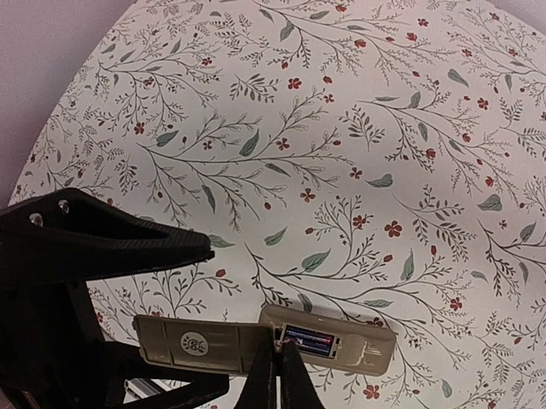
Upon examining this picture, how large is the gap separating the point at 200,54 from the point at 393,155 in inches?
11.12

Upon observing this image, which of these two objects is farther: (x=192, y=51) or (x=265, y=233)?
(x=192, y=51)

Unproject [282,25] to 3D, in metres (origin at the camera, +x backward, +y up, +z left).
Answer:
(-0.345, 0.241, -0.012)

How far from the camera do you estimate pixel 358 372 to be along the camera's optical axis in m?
0.231

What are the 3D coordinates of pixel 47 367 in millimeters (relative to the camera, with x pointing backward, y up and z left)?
(-80, -68, 93)

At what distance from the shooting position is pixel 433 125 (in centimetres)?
28.3

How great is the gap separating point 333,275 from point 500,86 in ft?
1.060

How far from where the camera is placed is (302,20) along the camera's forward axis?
0.342m

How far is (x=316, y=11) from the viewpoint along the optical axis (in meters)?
0.342

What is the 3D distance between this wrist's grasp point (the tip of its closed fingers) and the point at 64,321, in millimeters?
104

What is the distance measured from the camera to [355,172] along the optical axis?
0.288 meters

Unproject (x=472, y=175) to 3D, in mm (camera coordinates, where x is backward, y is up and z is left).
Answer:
(-265, 29, -215)

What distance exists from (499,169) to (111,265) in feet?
1.178

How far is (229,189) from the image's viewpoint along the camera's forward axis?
1.009 feet

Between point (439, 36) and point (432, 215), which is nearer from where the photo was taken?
point (432, 215)

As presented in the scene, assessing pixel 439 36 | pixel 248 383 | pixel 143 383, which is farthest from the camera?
pixel 439 36

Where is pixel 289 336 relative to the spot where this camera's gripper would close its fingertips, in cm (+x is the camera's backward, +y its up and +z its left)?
(-15.5, -7.1, -1.3)

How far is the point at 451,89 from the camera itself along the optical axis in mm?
288

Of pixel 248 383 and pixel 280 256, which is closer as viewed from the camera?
pixel 248 383

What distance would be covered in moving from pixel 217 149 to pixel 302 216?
0.122 metres

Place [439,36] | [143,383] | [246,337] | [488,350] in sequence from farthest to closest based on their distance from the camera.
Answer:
[439,36] → [143,383] → [488,350] → [246,337]

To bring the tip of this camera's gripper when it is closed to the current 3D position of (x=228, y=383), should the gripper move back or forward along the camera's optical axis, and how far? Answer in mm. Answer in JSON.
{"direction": "forward", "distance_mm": 21}

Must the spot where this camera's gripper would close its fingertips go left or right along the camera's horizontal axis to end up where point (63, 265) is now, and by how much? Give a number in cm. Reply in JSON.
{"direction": "left", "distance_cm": 6.6}

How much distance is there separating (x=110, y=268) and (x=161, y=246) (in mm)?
19

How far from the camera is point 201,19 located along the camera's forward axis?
1.229 feet

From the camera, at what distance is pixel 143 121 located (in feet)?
1.146

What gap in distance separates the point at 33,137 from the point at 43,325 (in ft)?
1.654
